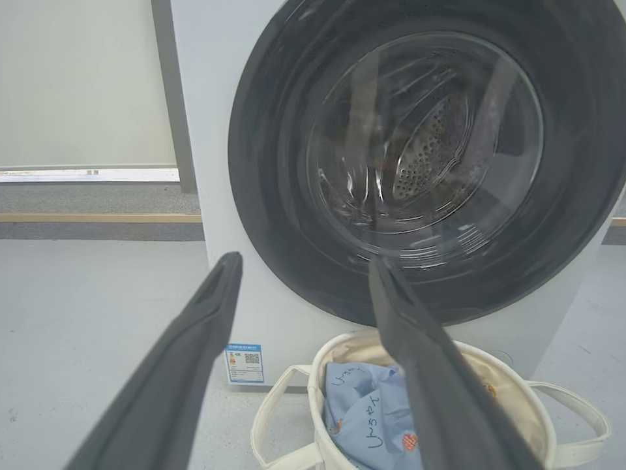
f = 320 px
Input: How far into the scene is the spot at pixel (418, 117), counting from the camera? Report lengths in cm.
Output: about 42.1 centimeters
Input: How far into the scene is the spot at pixel (586, 82), counting from the camera? Report lengths in cm.
Output: about 33.8 centimeters
Input: How far into the scene is the spot at pixel (65, 46), counting from the camera? Report lengths in cm.
Output: about 115.0 centimeters
Input: How far into the scene is the spot at pixel (143, 324), counting from the camera? Report lengths in cm.
Output: about 84.7 centimeters
Input: How far into the scene is the spot at pixel (294, 388), counting from the camera? Report lengths in cm.
Output: about 65.6 centimeters
Input: How far into the scene is the spot at pixel (210, 119), counting from the camera? Report lengths in cm.
Output: about 40.1 centimeters
Input: camera to the spot at pixel (467, 66) distance pls
Report lengths in cm.
Output: about 37.5 centimeters
